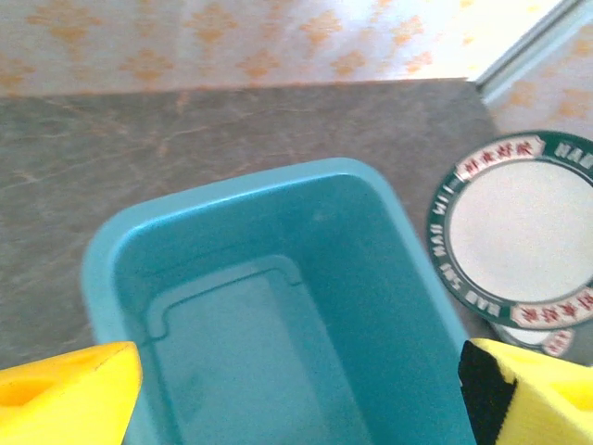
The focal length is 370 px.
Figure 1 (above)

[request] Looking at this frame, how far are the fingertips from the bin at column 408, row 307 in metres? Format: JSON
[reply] {"estimate_m": 0.224}
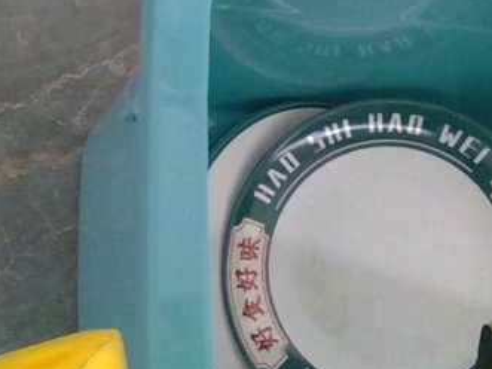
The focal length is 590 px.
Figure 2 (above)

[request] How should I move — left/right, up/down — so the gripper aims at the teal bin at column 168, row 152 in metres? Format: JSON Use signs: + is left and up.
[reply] {"left_m": 0.031, "up_m": 0.011}
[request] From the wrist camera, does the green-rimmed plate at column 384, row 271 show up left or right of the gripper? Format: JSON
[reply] {"estimate": "right"}
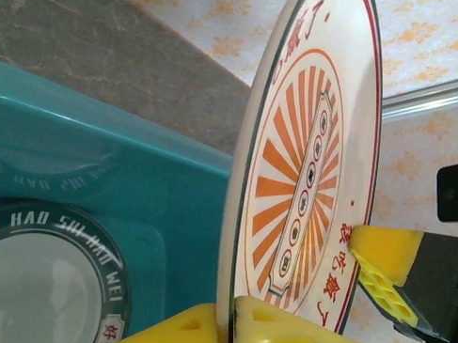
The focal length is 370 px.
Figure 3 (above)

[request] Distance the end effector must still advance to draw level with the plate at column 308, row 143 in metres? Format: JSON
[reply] {"estimate_m": 0.074}
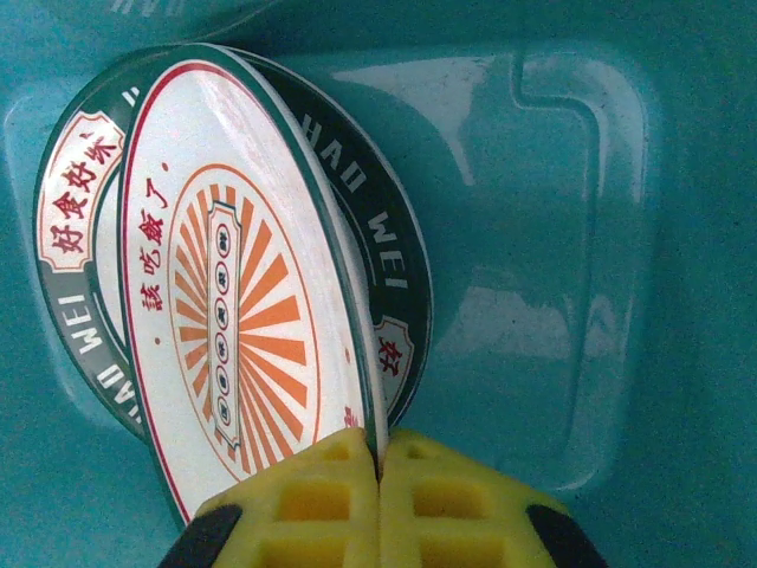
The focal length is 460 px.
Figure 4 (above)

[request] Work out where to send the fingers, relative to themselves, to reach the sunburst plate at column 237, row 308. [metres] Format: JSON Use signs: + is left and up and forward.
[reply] {"left_m": 0.043, "up_m": 0.007, "forward_m": 0.048}
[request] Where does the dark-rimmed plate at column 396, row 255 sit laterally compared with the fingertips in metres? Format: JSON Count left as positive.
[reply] {"left_m": -0.004}
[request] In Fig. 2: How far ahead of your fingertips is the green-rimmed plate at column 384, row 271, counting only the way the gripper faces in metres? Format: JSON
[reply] {"estimate_m": 0.176}
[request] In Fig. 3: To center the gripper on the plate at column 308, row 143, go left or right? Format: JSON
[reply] {"estimate": "right"}
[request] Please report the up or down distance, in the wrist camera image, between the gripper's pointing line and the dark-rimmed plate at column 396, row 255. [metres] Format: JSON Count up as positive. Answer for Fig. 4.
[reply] {"up_m": 0.010}
